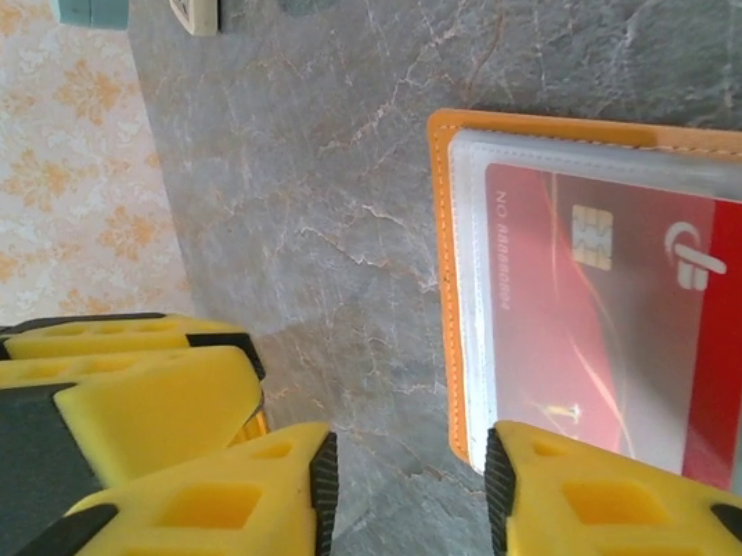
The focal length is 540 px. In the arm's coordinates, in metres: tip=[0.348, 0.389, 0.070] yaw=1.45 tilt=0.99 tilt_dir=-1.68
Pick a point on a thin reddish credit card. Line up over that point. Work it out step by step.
Thin reddish credit card: pixel (623, 284)
Where the gripper would land: (563, 366)
Gap right in the image ≈ 0.010 m
Gap up in the image ≈ 0.024 m
Image right, in the arm's axes = (cos(yaw), sin(yaw)) = (cos(1.45), sin(1.45)) = (0.121, 0.993)
Image up, in the arm's axes = (-sin(yaw), cos(yaw)) = (-0.993, 0.121)
Move = gap right · image right + gap up · image up = 0.010 · (0.121, 0.993) + 0.024 · (-0.993, 0.121) = (-0.023, 0.013) m
Target = tip + move = (0.348, 0.389) + (-0.023, 0.013) = (0.325, 0.402) m
Distance to move = √((-0.023)² + 0.013²) = 0.026 m
Lined up to begin with (within 0.02 m)? 0.026 ≥ 0.02, so no
